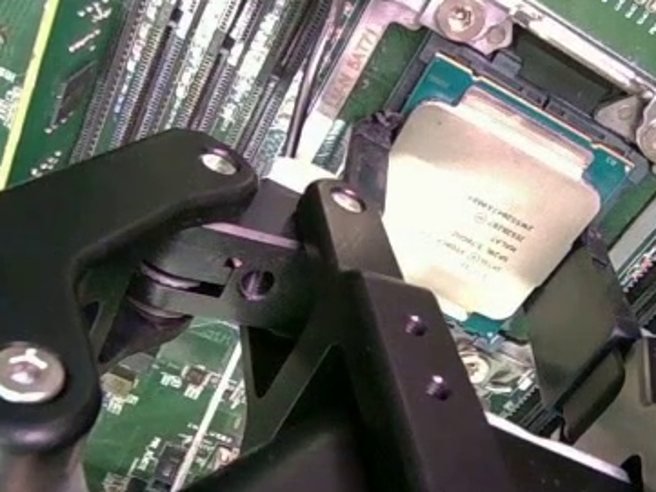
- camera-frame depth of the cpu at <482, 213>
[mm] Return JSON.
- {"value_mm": 143}
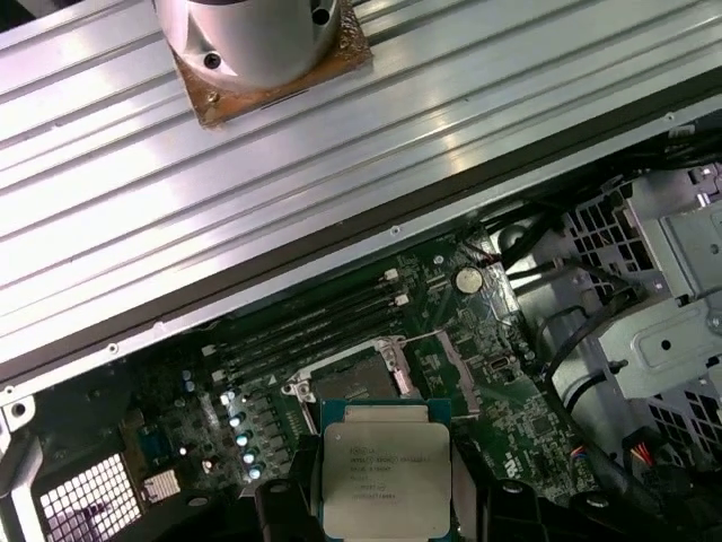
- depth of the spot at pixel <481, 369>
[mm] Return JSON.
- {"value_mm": 343}
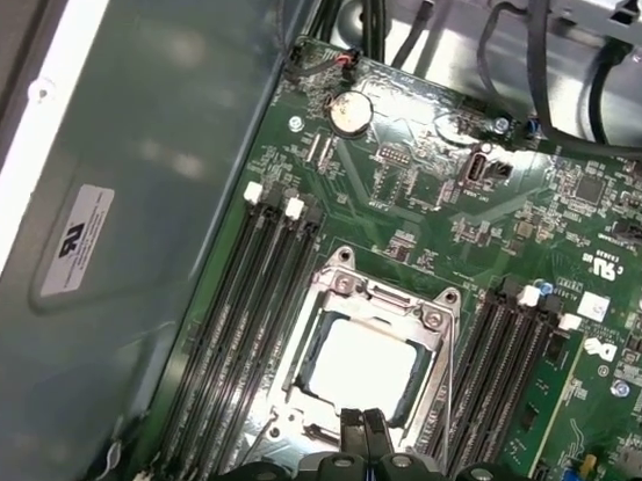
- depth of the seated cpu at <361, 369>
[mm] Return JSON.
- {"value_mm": 216}
